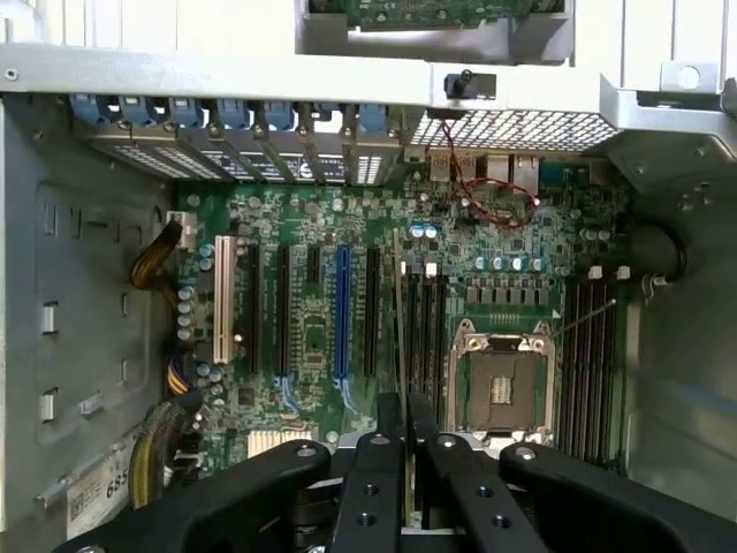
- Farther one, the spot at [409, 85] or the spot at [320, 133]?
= spot at [320, 133]
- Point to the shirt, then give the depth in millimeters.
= No shirt in view.
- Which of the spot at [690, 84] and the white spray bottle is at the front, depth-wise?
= Not in view.
